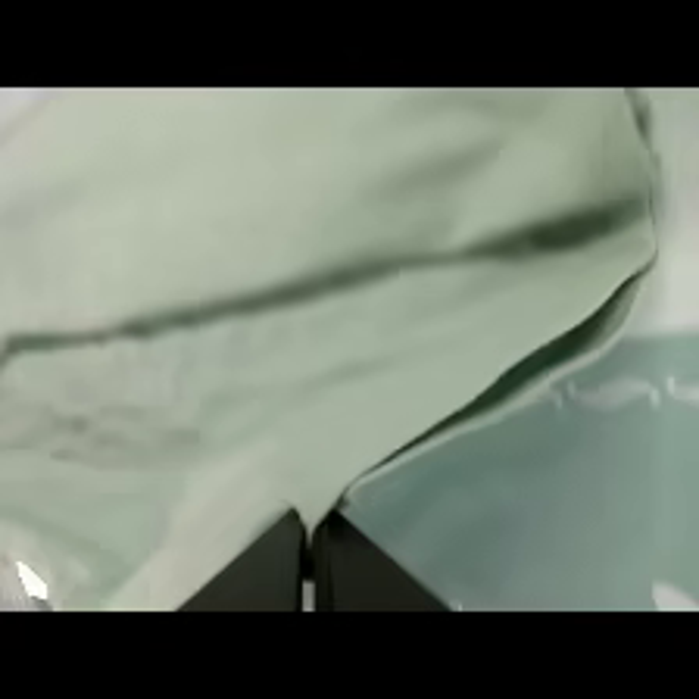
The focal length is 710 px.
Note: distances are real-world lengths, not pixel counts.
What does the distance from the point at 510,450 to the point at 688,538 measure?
6.9 cm

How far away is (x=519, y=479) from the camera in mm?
289

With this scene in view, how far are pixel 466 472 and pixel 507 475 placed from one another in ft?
0.055

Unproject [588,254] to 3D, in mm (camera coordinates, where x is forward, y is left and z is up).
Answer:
(261, -104, 49)

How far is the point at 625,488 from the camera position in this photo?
26.6 centimetres

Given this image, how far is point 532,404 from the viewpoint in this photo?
0.922 feet

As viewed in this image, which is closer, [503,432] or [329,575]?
[329,575]

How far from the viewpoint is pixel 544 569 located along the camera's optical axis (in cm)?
29.1

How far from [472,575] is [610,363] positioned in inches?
4.29

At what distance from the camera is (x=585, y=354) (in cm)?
26.6

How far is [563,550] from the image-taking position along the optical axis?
0.285 m

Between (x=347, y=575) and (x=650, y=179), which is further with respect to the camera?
(x=650, y=179)

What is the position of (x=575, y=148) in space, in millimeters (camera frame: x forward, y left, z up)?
(253, -96, 85)

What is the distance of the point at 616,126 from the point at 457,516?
0.161m

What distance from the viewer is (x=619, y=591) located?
274 mm

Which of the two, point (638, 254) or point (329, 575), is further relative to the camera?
point (638, 254)

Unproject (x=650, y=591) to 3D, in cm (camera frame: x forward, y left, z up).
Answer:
(26.7, -12.9, -7.5)

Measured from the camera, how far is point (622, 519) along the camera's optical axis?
0.269 metres

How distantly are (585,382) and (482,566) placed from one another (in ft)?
0.301

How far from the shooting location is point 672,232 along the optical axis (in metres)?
0.239

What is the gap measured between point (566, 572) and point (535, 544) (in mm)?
16
